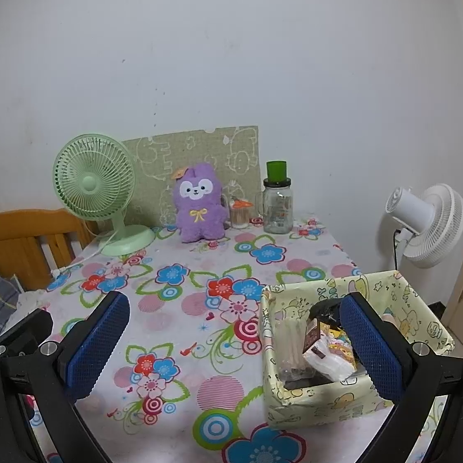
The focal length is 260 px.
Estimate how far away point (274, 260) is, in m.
0.55
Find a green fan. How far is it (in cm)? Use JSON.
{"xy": [92, 172], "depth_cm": 51.0}
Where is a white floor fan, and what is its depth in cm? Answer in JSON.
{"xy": [432, 218], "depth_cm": 61.6}
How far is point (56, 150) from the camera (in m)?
0.69
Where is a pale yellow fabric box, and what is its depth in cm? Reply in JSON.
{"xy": [388, 293], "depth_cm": 30.2}
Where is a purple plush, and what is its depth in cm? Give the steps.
Pixel: (202, 215)
Opposite edges: (175, 205), (220, 200)
Apparent size = sqrt((220 - 175)**2 + (205 - 200)**2) = 45 px
Actual size ~ 12.3 cm
Depth = focal length * actual size / apparent size = 260 * 12.3 / 45 = 71.1 cm
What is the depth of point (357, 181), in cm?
78.1
